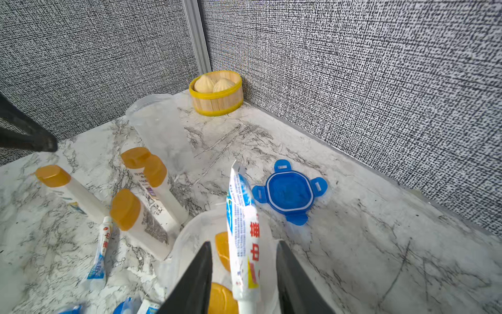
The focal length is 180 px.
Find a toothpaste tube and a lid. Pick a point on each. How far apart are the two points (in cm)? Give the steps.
Toothpaste tube: pixel (95, 282), depth ≈ 24.0 cm
Lid: pixel (51, 174), depth ≈ 23.9 cm
Offset across the image ≈ 15.0 cm
Depth offset = 24.0 - 23.9 = 0.1 cm
Straight-line distance = √(offset across the image² + depth offset²) = √(15.0² + 0.1²) = 15.0 cm
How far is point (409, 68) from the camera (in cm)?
25.0
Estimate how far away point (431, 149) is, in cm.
26.7
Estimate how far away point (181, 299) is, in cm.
5.9
